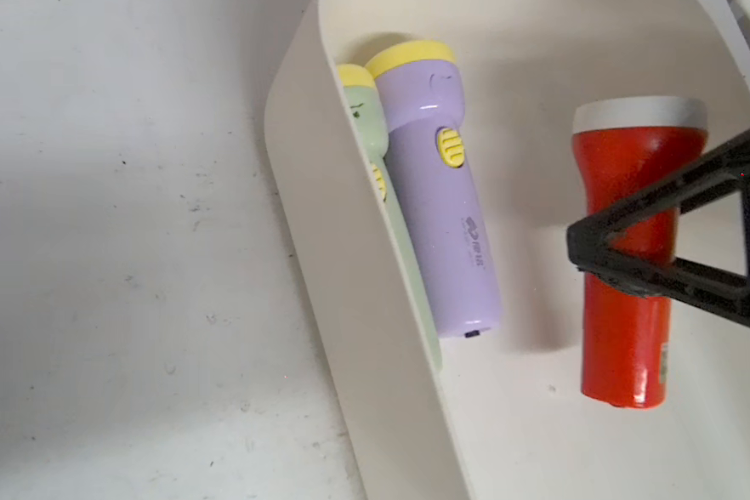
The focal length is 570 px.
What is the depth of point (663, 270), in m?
0.211
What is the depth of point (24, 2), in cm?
23.4
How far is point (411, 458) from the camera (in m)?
0.178
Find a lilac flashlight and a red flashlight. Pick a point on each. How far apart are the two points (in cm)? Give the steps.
Lilac flashlight: at (417, 75), depth ≈ 24.7 cm
Red flashlight: at (638, 139), depth ≈ 22.7 cm
Offset across the image ≈ 8.8 cm
Depth offset = 24.7 - 22.7 = 2.0 cm
Straight-line distance = √(offset across the image² + depth offset²) = √(8.8² + 2.0²) = 9.0 cm
